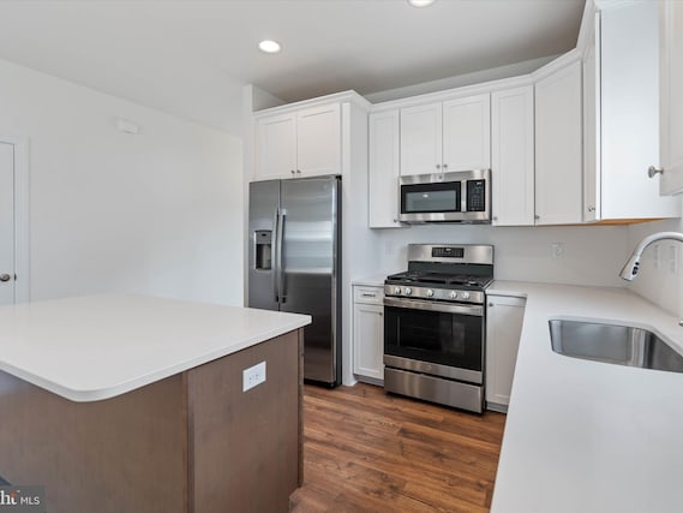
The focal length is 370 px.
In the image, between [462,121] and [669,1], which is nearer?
[669,1]

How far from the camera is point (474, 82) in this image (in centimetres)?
323

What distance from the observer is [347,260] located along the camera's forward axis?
311 cm

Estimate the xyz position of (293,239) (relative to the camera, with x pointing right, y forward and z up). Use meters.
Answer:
(-0.40, 3.15, 0.14)

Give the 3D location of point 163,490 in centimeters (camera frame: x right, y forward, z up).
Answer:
(-58, 122, -76)

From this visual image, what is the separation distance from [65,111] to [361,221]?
2.88 m

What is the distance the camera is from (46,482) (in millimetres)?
1595

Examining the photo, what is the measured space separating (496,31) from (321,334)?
2577 millimetres

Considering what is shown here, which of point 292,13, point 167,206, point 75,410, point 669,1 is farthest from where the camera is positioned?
point 167,206

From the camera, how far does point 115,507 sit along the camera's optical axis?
4.43ft

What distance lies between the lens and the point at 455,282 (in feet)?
8.96

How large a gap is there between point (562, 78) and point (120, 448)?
310 cm

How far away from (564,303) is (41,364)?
2.34m

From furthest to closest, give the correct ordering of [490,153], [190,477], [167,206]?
[167,206], [490,153], [190,477]

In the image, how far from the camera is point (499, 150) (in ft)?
9.15

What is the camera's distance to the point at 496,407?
2.67m

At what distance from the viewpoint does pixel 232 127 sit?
194 inches

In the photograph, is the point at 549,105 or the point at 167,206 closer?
the point at 549,105

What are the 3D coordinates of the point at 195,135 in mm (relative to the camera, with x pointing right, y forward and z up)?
(-1819, 4666, 1510)

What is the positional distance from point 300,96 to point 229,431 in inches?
131

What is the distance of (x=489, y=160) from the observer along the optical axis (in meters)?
2.83

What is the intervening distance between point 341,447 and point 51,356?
1.61 m

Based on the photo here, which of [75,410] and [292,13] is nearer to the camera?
[75,410]
